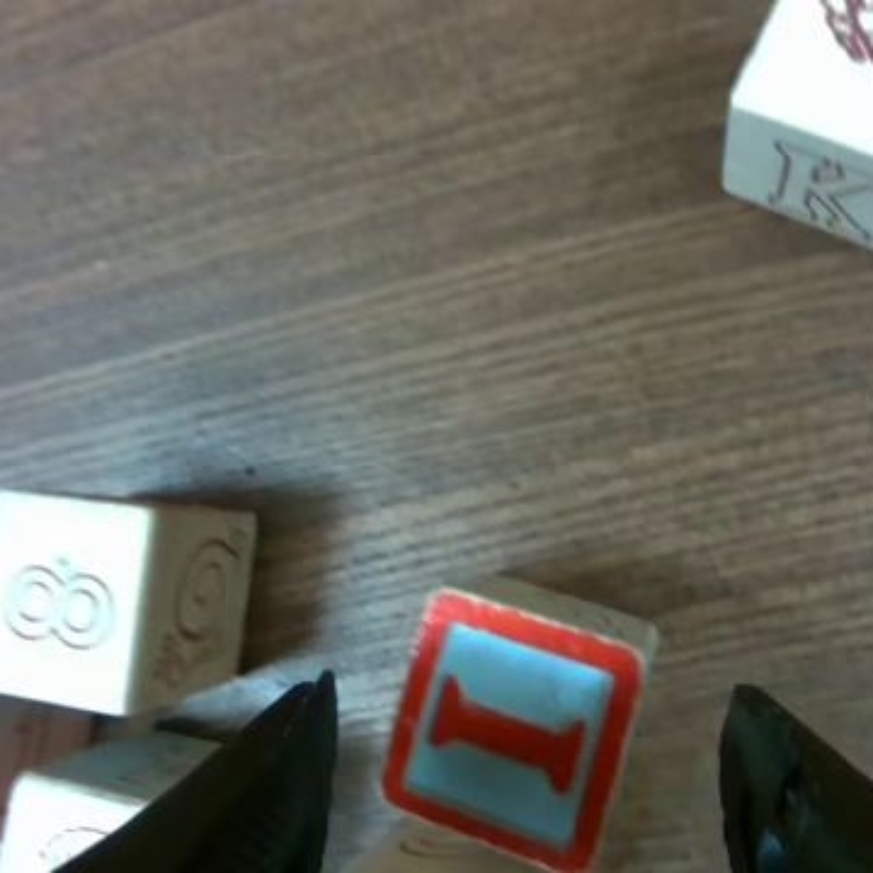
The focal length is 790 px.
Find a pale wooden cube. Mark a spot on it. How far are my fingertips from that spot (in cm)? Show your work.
Where the fingertips would meet: at (527, 722), depth ≈ 9.5 cm
Pale wooden cube: at (112, 592), depth ≈ 11.6 cm
Ahead = object depth − fingertip depth = 11.6 − 9.5 = 2.1 cm
Right of the fingertips ≈ -6.2 cm
Down from the fingertips ≈ -1.1 cm
Straight-line distance = √(ahead² + right² + down²) = √(2.1² + (-6.2)² + (-1.1)²) = 6.6 cm
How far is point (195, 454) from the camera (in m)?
0.151
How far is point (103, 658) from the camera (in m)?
0.116
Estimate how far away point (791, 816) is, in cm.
7.1
